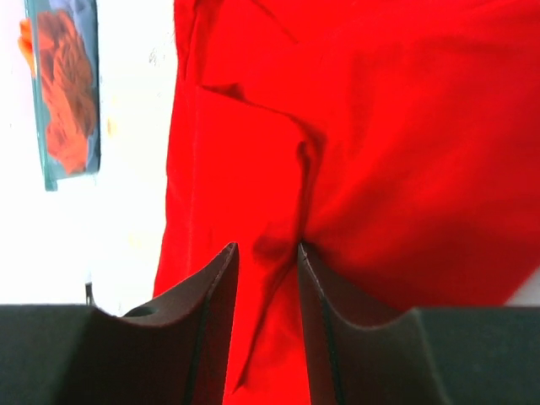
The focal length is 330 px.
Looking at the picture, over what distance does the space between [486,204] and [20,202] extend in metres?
0.86

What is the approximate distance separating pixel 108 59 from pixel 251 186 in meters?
0.41

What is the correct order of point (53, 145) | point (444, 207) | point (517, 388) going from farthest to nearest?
point (53, 145), point (444, 207), point (517, 388)

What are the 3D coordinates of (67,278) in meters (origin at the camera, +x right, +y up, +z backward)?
(-0.512, -0.184, -0.831)

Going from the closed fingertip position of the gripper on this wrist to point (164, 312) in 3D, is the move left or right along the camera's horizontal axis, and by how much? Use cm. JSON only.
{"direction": "left", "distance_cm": 2.2}

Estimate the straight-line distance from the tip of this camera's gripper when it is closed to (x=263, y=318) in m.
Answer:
0.04

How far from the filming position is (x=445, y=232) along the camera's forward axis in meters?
0.11

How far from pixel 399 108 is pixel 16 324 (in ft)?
0.39

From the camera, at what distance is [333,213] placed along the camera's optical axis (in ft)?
0.46

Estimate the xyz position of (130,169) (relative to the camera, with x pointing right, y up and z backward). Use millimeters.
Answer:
(-174, 46, -412)

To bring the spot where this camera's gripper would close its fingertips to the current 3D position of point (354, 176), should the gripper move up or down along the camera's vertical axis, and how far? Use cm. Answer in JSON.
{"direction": "up", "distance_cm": 3.1}

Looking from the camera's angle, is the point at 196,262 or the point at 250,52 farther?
the point at 196,262

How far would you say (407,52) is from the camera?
113mm

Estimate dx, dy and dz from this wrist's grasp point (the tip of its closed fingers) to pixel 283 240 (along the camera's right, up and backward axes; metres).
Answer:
(0.008, 0.003, -0.012)

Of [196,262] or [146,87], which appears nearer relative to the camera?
[196,262]

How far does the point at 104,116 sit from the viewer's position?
0.52 meters

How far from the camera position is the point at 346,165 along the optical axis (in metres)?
0.14

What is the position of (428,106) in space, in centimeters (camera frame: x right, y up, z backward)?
(5.3, 3.3, -10.9)

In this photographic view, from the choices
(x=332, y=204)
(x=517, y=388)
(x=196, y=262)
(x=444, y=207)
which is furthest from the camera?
(x=196, y=262)

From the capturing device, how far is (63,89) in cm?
50.9

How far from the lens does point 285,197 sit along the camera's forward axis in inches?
6.27

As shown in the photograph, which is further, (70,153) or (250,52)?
(70,153)

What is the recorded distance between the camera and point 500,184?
99 mm

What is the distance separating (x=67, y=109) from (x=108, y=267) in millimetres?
279

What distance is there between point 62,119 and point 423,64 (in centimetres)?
57.6

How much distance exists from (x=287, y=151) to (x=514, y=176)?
0.296 ft

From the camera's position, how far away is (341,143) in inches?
5.38
